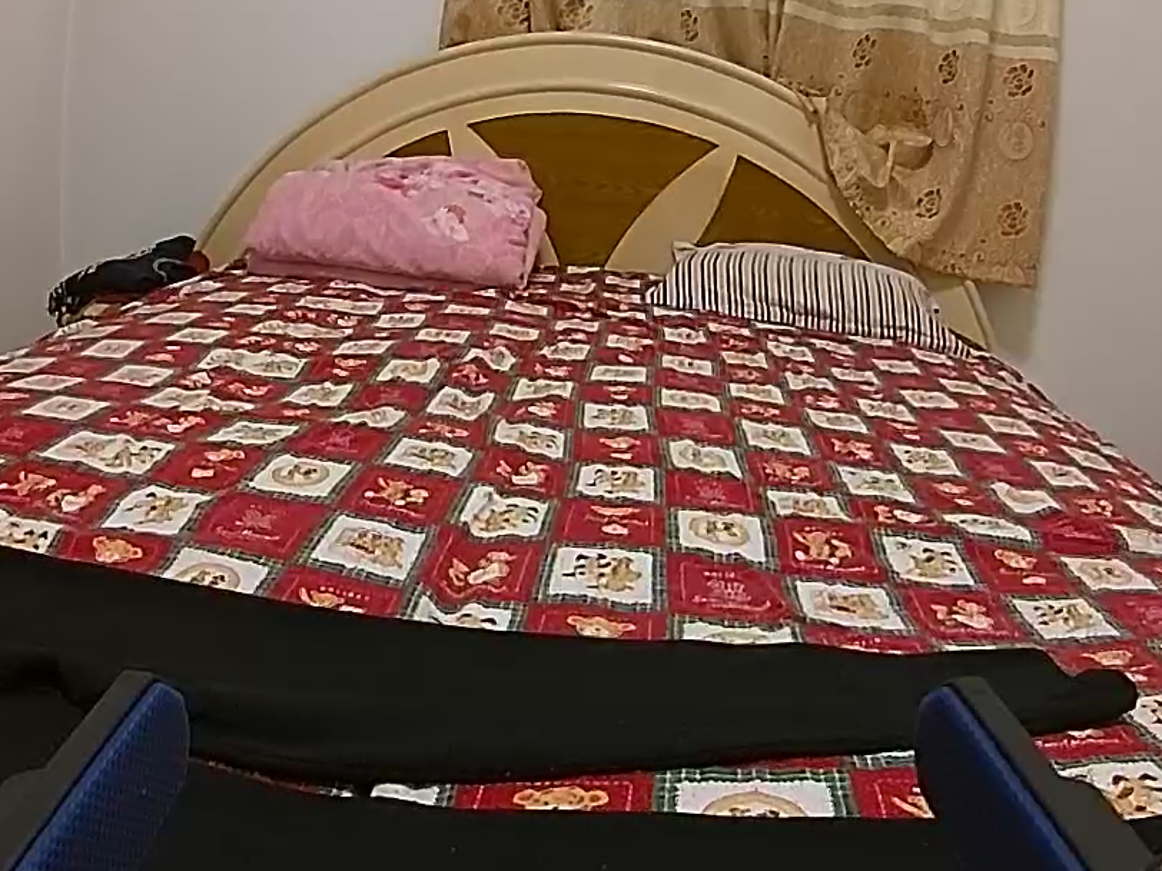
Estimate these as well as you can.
Figure out whether the cream headboard located at [654, 146] or the pink pillow located at [424, 216] is nearer the camera. Return JSON.
Answer: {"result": "pink pillow"}
How long is the pink pillow located at [424, 216], measured along its longest visible side? Give it in feet. Return JSON.
Answer: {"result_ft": 1.9}
Estimate the camera's range to the striped pillow located at [797, 288]. Give it in feet. Return JSON.
Answer: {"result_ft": 5.5}
